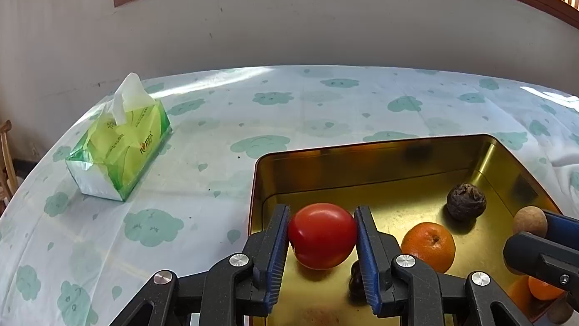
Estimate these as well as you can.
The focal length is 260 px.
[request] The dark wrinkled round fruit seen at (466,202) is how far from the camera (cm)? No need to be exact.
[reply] 19 cm
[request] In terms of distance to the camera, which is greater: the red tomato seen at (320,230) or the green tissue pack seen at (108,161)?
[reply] the green tissue pack
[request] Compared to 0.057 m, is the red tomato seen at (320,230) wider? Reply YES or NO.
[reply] NO
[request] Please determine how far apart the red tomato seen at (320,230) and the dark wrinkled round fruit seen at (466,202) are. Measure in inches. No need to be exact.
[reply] 6 in
